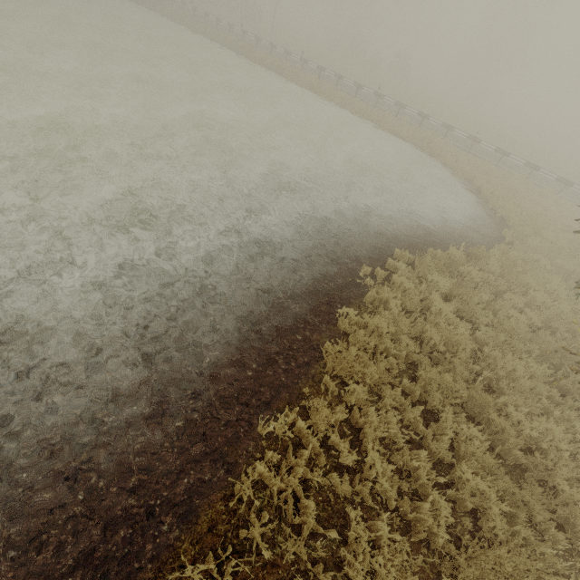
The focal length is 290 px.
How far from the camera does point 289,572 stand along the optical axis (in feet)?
10.8

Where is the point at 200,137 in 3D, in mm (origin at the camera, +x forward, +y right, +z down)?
(11648, -3586, -6134)

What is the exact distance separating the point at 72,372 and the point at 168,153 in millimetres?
8283

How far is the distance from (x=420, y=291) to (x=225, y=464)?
6.00m

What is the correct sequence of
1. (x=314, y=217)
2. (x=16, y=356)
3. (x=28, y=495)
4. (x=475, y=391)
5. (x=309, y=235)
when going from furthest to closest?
(x=314, y=217) → (x=309, y=235) → (x=475, y=391) → (x=16, y=356) → (x=28, y=495)

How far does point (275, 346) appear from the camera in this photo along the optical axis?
5367 millimetres

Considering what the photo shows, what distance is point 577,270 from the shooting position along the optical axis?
9984 mm

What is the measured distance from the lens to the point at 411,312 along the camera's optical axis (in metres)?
7.02

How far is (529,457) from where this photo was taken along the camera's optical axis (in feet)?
15.9

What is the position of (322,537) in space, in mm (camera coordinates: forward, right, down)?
(3270, 363, 2794)

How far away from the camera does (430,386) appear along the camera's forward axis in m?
5.10

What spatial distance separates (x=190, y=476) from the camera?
3.67 meters

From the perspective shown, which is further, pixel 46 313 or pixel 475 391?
pixel 475 391

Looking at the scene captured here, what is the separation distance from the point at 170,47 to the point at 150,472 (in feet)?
92.1

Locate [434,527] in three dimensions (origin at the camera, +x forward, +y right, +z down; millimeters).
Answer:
(3703, 1846, 3038)

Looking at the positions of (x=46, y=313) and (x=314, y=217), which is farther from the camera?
(x=314, y=217)

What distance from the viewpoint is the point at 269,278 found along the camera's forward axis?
21.8 feet

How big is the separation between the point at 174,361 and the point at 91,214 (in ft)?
15.0

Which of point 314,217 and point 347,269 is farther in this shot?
point 314,217

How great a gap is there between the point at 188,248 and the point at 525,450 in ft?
25.4

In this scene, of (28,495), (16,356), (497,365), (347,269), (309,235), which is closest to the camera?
(28,495)
